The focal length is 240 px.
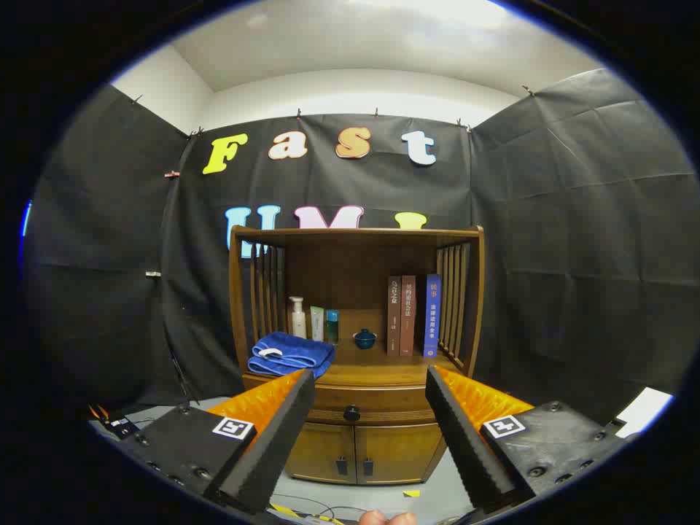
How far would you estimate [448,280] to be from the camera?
649mm

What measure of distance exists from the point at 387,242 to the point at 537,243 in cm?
67.2

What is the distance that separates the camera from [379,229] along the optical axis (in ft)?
1.54

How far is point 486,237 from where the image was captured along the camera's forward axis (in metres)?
1.07

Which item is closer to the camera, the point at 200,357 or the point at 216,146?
the point at 200,357

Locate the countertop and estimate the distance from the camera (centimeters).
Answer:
(374, 373), 51.7 centimeters

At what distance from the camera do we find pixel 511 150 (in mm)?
915

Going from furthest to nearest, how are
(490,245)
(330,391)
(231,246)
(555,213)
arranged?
(490,245)
(555,213)
(231,246)
(330,391)

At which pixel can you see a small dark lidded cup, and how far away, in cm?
(364, 338), 68.1 cm

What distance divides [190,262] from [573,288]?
1.82 metres

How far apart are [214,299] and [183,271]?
29.0 centimetres

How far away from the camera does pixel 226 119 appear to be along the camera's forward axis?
132.7 centimetres

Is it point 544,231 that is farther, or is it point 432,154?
point 432,154

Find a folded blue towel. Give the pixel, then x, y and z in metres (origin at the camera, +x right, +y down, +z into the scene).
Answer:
(288, 353), at (-0.152, 0.246, 0.522)

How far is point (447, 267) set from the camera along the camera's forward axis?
0.66 metres

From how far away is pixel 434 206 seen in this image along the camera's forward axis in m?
1.19

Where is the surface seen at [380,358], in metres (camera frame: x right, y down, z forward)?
(0.082, 0.306, 0.612)

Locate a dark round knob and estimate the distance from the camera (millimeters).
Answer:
(351, 413), 404 millimeters

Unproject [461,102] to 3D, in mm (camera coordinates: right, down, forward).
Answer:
(831, -1493, 1327)

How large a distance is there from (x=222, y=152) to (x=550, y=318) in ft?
6.66

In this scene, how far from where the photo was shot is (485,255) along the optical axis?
106.6 cm
